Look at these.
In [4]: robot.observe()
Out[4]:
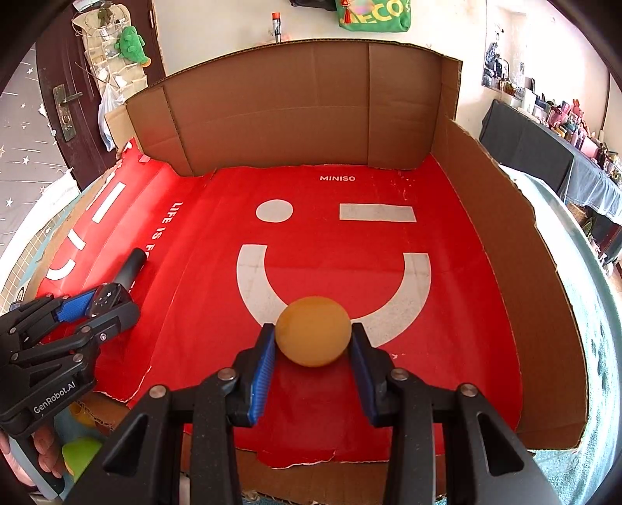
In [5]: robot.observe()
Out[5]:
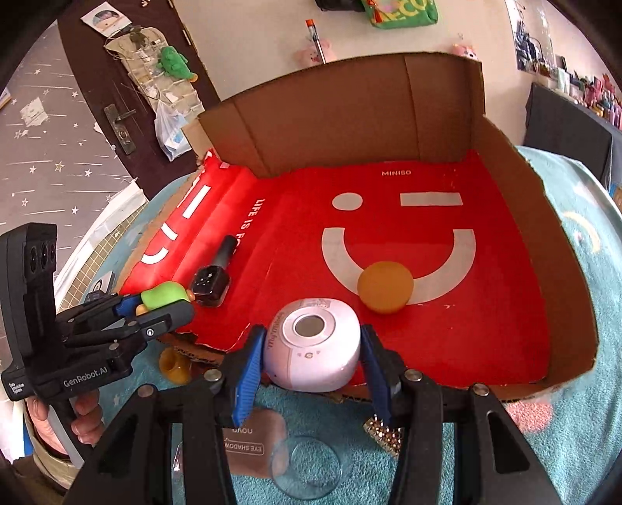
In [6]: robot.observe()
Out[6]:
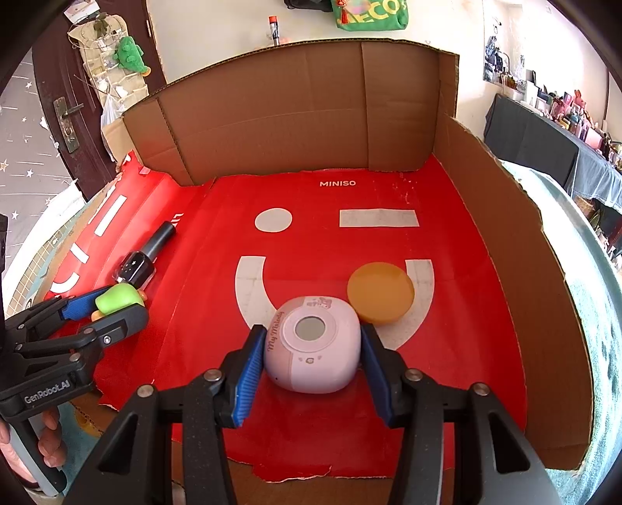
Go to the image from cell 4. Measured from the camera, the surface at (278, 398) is 4.3 inches away.
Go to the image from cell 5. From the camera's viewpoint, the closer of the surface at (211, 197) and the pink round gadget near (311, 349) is the pink round gadget near (311, 349).
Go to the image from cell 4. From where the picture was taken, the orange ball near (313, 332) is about 4.4 inches away.
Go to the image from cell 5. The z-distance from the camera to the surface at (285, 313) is 4.5 inches.
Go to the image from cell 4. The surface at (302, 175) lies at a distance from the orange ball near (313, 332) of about 6.8 inches.
